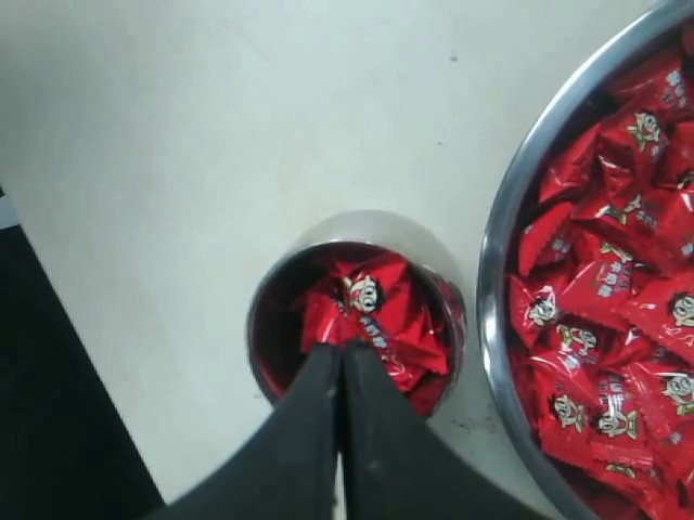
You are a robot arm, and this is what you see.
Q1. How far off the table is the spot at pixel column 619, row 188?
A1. 24 mm

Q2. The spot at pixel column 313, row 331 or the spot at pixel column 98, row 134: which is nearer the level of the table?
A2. the spot at pixel column 98, row 134

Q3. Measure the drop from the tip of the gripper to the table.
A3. 120 mm

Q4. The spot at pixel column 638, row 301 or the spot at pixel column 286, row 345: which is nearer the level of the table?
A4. the spot at pixel column 638, row 301

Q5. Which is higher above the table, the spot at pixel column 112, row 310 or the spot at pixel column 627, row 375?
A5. the spot at pixel column 627, row 375

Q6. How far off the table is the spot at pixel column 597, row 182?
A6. 18 mm

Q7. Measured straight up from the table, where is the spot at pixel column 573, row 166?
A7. 26 mm

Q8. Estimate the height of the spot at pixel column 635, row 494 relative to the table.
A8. 26 mm

